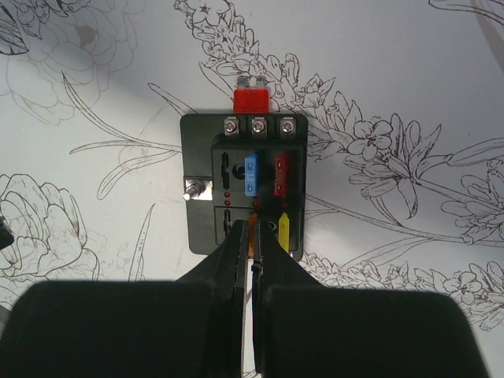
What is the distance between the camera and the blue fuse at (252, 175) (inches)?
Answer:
approx. 5.8 in
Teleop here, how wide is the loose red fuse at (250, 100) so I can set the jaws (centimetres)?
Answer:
approx. 1.9 cm
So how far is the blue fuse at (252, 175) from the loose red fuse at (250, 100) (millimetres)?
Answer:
approx. 44 mm
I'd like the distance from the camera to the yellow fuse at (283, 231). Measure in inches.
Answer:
approx. 6.3 in
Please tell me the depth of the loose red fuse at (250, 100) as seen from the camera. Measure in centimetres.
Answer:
approx. 16.5 cm
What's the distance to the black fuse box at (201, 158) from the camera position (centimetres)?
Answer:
approx. 17.7 cm
